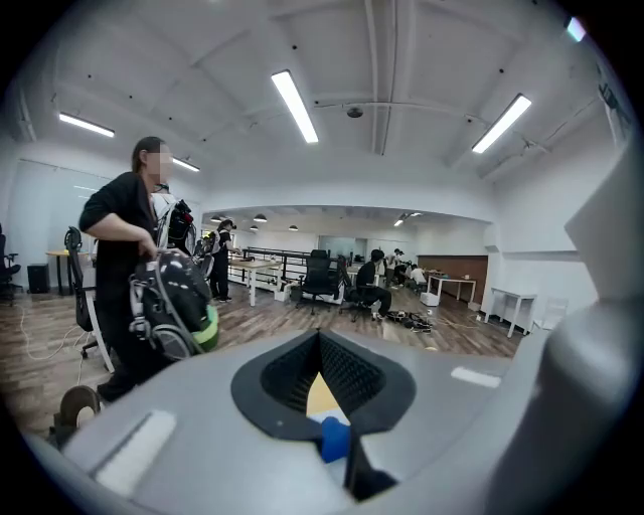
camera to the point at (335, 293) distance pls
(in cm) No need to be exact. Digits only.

324

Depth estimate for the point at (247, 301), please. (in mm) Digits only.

2834

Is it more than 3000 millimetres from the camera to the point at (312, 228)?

yep

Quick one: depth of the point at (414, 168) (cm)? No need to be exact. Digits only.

273

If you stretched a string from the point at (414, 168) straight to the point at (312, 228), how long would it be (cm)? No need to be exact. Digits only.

354

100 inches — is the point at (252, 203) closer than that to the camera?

nope

